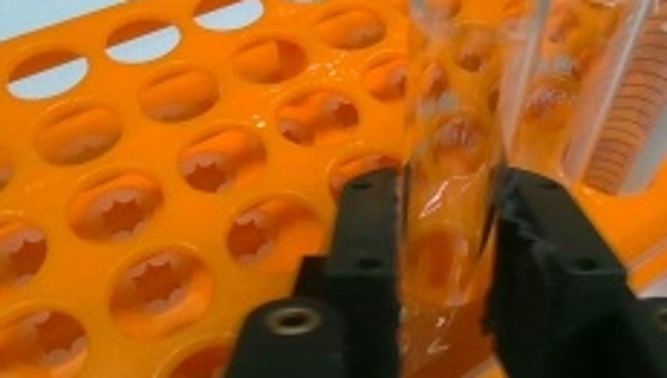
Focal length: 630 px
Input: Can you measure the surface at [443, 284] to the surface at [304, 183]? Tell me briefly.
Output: 0.044 m or so.
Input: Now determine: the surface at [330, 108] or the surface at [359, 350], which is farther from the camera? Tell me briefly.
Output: The surface at [330, 108] is deeper.
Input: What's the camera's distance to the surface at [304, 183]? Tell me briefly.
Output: Depth: 0.128 m.
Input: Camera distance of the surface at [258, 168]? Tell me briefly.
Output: About 0.136 m from the camera.
